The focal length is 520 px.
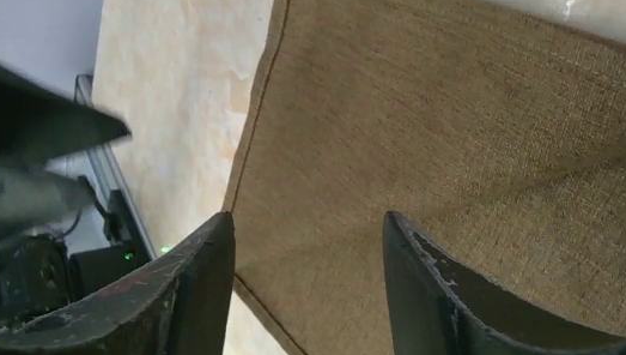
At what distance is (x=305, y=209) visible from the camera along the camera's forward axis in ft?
1.005

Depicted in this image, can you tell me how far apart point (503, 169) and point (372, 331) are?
0.396 ft

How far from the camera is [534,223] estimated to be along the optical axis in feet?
0.632

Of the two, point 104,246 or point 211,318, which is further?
point 104,246

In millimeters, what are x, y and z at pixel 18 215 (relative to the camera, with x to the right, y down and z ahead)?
(-121, 15, 215)

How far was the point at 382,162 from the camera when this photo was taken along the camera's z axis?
252 mm

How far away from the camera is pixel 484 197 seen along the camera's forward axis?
8.16 inches

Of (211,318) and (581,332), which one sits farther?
(211,318)

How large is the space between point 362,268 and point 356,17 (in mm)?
127

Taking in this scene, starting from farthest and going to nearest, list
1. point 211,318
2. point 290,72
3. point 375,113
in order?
point 290,72 → point 375,113 → point 211,318

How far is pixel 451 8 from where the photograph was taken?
20.1cm

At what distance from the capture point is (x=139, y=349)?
6.8 centimetres

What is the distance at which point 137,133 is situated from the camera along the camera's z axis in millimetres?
548

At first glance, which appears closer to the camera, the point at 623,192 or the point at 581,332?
the point at 581,332

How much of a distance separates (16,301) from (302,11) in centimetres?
38.0

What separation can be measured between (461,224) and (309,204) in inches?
4.14

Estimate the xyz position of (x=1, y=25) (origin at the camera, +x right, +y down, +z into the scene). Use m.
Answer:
(-0.378, -0.184, 0.621)

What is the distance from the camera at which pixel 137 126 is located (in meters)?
0.546

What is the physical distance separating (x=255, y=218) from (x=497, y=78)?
0.201 metres

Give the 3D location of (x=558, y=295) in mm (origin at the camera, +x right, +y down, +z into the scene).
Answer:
(89, 43, 188)

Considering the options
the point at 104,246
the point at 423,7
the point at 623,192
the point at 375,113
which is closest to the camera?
the point at 623,192

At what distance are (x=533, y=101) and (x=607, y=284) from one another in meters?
0.067

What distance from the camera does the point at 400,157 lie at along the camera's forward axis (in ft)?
0.793
